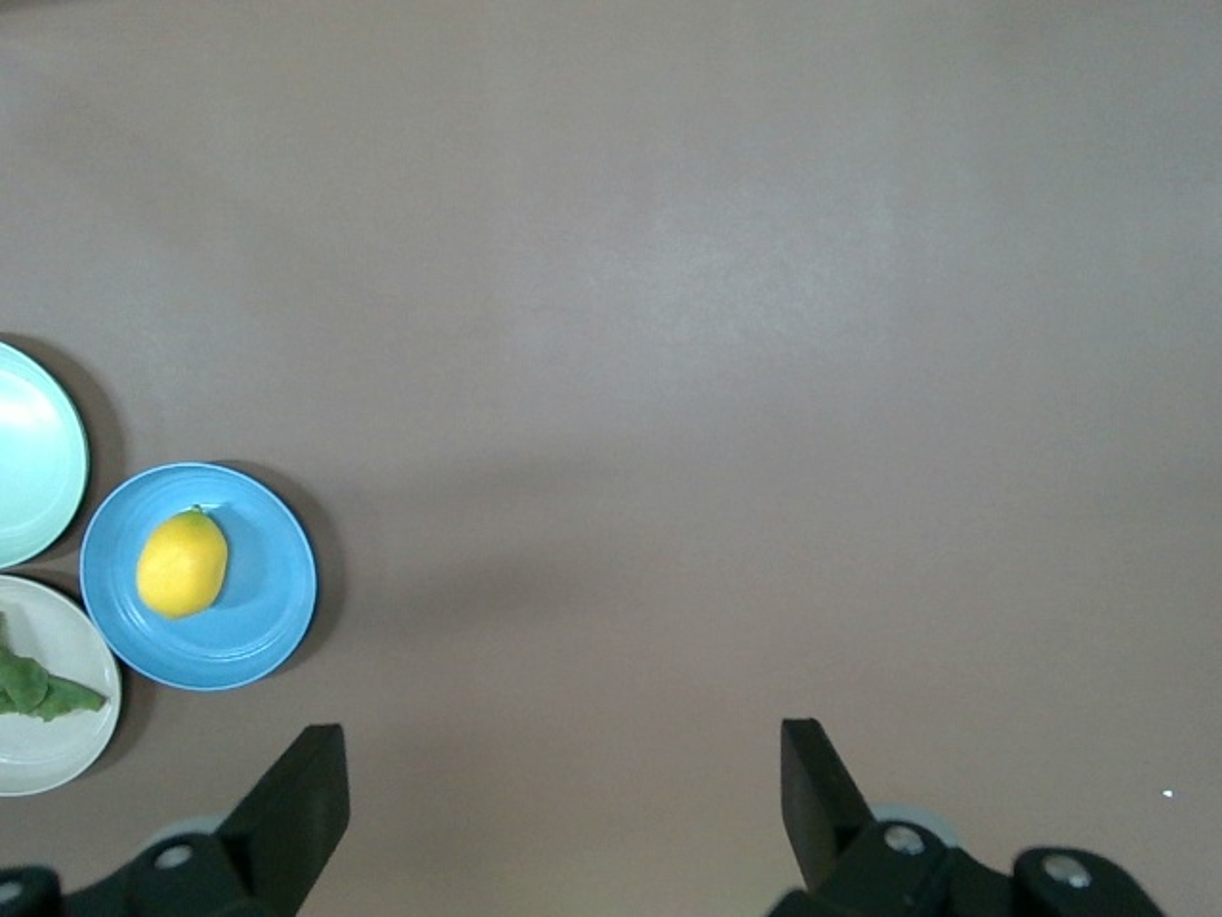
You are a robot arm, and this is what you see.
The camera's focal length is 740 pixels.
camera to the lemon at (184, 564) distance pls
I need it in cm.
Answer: Close to 57.9 centimeters.
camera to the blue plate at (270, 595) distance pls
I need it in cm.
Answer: Close to 63.6 centimeters.
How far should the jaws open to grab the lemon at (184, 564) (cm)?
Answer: Best guess: 7.8 centimeters.
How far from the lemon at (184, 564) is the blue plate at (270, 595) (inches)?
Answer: It's about 3.1 inches.
